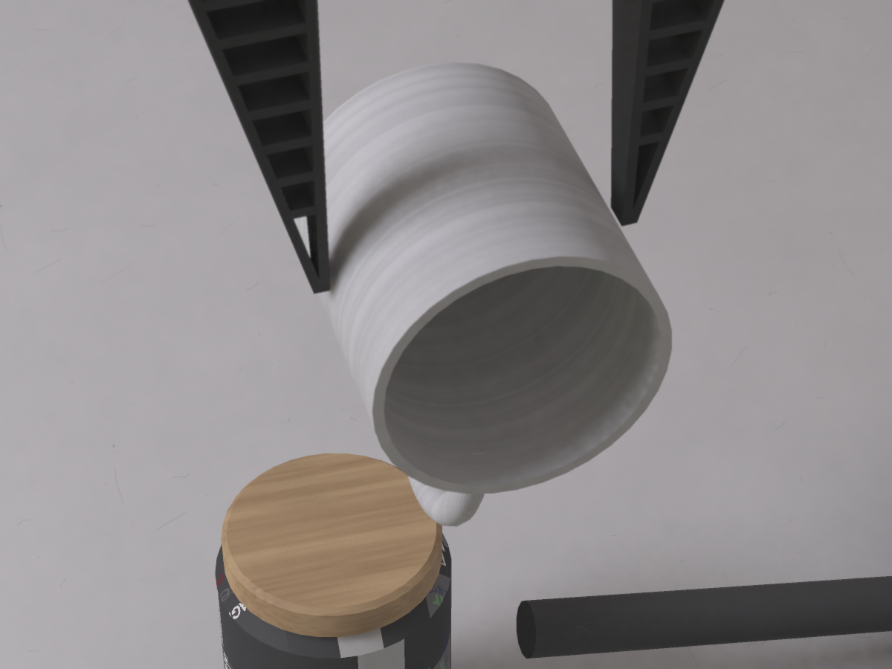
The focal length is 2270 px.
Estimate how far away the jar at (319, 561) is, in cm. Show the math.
True size: about 8.3 cm
Endpoints: (216, 561), (451, 561)
Size in the image = 451 - 216 = 235 px
Depth = focal length * true size / size in the image = 2270 * 8.3 / 235 = 80.2 cm
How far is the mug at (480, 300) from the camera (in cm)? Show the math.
True size: about 11.4 cm
Endpoints: (363, 90), (574, 468)
Size in the image = sqrt((574 - 363)^2 + (468 - 90)^2) = 433 px
Depth = focal length * true size / size in the image = 2270 * 11.4 / 433 = 59.8 cm
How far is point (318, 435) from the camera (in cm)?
101.8
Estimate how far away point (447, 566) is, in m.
0.803
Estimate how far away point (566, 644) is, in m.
0.845
